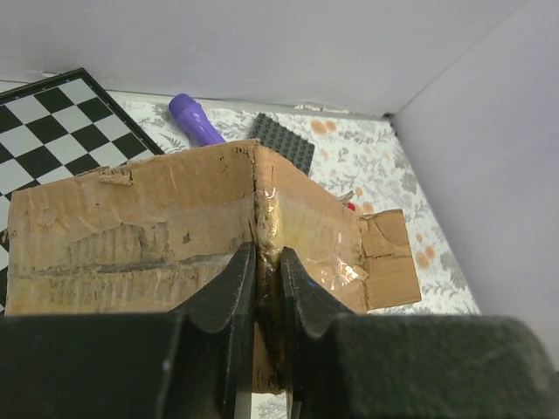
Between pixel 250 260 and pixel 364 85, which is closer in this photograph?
pixel 250 260

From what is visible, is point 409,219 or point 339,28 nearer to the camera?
point 339,28

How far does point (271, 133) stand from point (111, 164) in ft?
0.93

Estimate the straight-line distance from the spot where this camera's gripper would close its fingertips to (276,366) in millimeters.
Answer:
45

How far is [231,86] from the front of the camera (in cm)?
63.5

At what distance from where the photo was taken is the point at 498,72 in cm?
70.7

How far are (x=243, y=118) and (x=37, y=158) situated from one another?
34.1 centimetres

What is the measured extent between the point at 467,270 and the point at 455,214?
13.2 cm

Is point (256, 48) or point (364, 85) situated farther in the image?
point (364, 85)

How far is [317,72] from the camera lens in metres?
0.68

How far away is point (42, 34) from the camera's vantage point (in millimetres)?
433

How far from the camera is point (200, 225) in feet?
0.49

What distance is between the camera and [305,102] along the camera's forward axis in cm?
75.2

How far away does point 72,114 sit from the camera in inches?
18.09

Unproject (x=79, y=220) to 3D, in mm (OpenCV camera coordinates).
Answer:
(-101, 4, 177)

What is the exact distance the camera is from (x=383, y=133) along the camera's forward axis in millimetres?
844

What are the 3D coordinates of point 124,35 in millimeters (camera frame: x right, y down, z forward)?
(-206, -246, 470)

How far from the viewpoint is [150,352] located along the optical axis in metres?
0.03

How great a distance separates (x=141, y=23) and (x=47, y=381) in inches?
21.05

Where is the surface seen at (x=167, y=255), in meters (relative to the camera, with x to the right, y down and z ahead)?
(-0.047, 0.019, 0.154)

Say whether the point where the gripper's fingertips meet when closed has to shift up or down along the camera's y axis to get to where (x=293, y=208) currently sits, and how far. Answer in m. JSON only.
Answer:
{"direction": "up", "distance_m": 0.020}

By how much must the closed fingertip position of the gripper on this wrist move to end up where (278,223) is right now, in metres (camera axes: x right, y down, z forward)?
(0.004, -0.013, -0.011)

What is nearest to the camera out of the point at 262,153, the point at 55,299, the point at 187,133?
the point at 262,153

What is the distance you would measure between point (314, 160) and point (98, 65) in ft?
1.32

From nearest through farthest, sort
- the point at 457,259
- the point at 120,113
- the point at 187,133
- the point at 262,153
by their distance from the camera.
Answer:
the point at 262,153
the point at 120,113
the point at 187,133
the point at 457,259

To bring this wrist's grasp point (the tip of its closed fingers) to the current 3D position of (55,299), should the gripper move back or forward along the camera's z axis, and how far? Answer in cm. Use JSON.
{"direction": "forward", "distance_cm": 2.6}

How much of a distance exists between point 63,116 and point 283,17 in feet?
1.15
